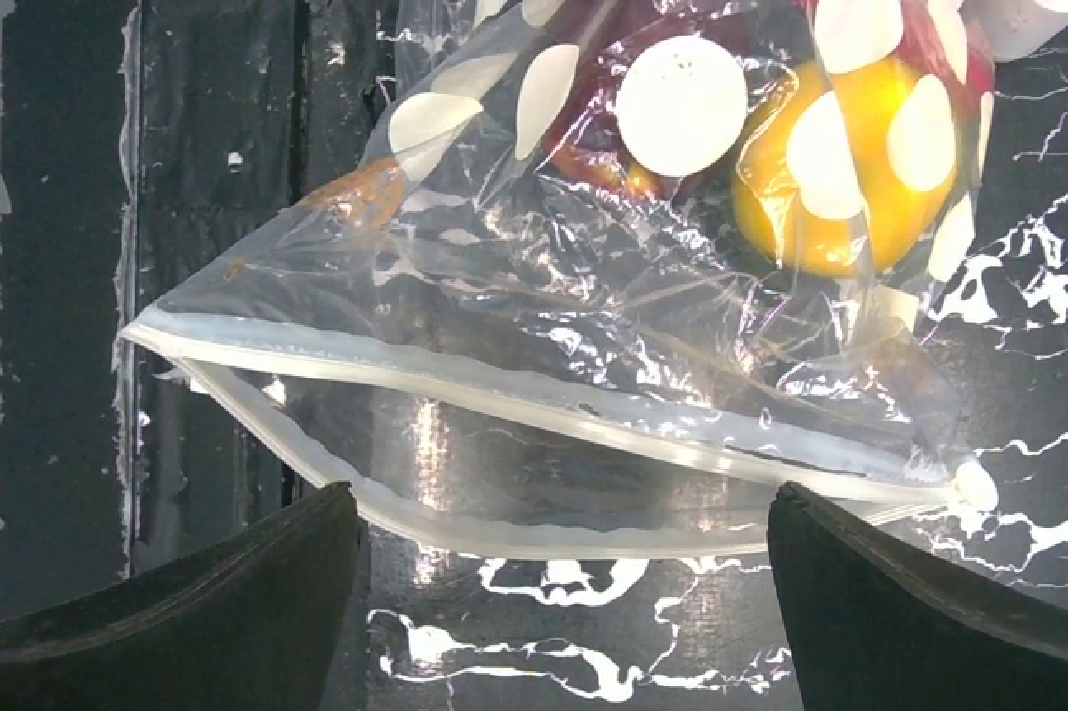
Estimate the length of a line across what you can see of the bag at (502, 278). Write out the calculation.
Actual size: about 21.5 cm
Opposite edges: (187, 280), (949, 277)
Size in pixels = sqrt((949 - 187)^2 + (280 - 277)^2) = 762 px
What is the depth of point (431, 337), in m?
0.153
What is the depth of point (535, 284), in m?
0.154
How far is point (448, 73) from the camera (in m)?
0.190
